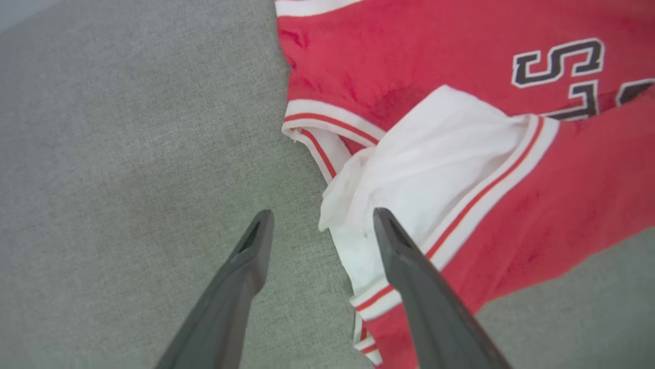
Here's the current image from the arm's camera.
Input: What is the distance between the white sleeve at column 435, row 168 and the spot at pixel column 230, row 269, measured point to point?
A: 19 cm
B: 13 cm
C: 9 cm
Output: B
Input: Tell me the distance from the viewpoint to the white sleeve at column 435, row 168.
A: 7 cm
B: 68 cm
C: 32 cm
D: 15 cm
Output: D
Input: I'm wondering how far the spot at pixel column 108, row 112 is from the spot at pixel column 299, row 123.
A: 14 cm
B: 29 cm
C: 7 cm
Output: A
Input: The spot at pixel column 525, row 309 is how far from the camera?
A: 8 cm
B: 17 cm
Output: B
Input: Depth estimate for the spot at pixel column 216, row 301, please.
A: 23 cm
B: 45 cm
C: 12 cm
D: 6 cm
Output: D
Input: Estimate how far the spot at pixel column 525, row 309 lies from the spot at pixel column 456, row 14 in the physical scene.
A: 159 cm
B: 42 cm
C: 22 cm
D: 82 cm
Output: C
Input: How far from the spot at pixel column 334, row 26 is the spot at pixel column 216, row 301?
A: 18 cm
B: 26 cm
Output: A
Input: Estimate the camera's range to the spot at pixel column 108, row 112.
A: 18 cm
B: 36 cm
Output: A
